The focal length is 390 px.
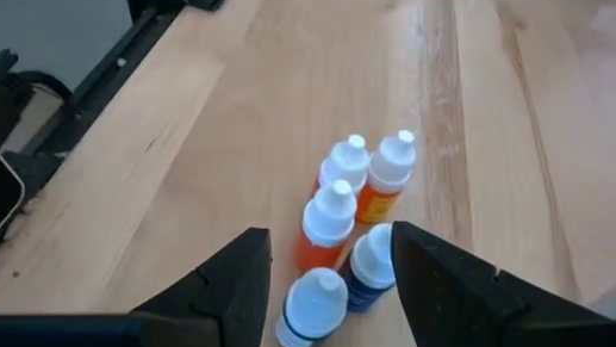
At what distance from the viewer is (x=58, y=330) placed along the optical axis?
34 mm

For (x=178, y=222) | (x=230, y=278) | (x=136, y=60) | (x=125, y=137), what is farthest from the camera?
(x=136, y=60)

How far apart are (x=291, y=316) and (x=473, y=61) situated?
0.225m

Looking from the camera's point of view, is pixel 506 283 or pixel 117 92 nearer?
pixel 506 283

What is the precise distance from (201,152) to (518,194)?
16.0 cm

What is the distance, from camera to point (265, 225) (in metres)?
0.163

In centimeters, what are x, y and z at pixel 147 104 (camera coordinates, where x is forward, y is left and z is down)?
(19.1, 8.2, -3.5)

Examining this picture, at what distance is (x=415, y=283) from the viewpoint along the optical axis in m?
0.091

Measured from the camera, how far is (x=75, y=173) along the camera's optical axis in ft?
0.529

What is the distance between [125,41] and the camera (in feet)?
0.719

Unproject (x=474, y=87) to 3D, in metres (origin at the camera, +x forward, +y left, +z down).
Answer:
(0.247, -0.106, -0.055)

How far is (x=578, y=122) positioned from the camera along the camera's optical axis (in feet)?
0.799

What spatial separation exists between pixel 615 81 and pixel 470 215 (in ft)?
0.625

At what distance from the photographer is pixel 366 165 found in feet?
0.457

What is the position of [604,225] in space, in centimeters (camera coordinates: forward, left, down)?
(19.6, -14.8, 2.6)

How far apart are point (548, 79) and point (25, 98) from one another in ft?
1.006

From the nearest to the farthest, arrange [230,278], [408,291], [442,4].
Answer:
[230,278], [408,291], [442,4]

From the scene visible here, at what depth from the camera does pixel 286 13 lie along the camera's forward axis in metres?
0.262

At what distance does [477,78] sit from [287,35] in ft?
0.416

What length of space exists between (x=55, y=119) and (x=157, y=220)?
7.6cm

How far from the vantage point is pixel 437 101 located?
0.761ft

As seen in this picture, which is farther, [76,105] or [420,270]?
[76,105]

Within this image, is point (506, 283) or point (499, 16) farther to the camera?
point (499, 16)
